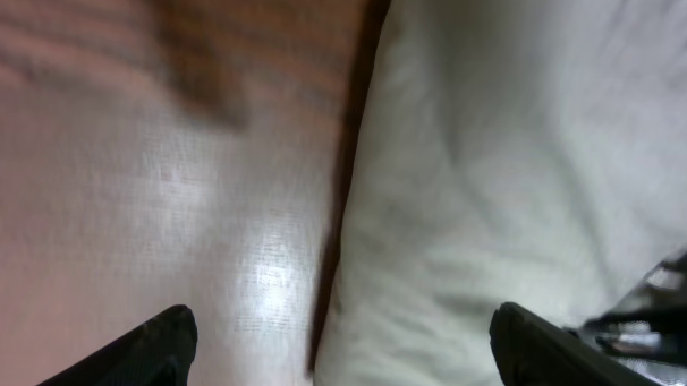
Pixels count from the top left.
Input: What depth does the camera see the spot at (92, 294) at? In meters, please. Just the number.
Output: 0.167
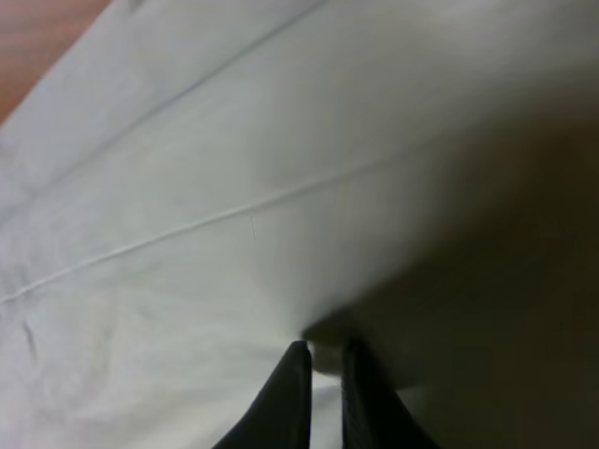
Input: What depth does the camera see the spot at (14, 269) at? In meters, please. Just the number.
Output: 0.225
